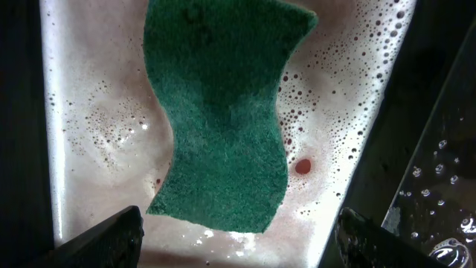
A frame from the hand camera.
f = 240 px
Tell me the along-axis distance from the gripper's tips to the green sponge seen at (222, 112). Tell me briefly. About 0.030 m along the axis.
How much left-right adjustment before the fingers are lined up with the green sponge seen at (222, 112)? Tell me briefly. 0.007 m to the left, more or less.
